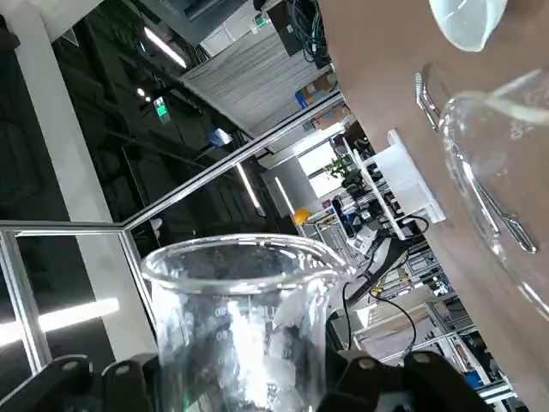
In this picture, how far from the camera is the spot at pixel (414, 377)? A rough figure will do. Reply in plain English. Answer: About 4 inches from the camera.
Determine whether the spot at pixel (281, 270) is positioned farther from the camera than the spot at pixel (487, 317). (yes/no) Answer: No
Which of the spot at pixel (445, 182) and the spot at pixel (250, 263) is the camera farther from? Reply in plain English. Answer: Probably the spot at pixel (445, 182).
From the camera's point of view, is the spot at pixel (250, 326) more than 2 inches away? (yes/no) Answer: Yes
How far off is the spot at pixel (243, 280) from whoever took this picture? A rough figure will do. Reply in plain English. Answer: The camera is 5 inches from the spot at pixel (243, 280).
